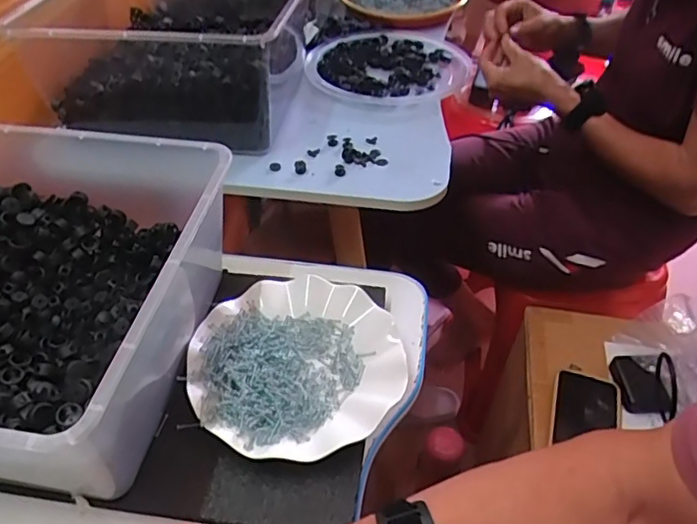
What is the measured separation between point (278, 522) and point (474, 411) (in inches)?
32.14

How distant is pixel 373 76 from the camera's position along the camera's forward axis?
0.807m

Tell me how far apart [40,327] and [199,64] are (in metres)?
0.332

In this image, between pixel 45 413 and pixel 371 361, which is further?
pixel 371 361

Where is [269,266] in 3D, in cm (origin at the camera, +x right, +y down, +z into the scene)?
(-8.8, 0.5, 62.5)

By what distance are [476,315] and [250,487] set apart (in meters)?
0.802

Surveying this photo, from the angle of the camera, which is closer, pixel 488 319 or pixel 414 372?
pixel 414 372

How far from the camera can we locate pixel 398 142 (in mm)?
683

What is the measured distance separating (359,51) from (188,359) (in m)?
0.604

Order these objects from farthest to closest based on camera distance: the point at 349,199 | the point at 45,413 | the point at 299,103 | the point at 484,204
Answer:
the point at 484,204, the point at 299,103, the point at 349,199, the point at 45,413

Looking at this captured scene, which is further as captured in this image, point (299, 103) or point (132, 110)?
point (299, 103)

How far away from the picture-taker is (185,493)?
0.435 metres

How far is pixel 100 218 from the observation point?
57.3 centimetres

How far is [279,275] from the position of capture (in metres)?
0.601

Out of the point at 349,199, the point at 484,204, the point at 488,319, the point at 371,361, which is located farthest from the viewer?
the point at 488,319

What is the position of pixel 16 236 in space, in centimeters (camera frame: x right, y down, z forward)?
(-31.9, -2.4, 54.1)

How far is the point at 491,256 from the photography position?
0.884 meters

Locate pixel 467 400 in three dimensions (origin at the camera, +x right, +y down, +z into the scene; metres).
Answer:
(0.257, 0.298, 1.215)

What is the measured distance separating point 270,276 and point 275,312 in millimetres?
68

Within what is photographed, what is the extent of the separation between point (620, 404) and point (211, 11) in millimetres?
817

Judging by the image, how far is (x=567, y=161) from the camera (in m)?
0.826

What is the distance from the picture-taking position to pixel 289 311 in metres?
0.541

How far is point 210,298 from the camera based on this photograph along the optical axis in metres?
0.568
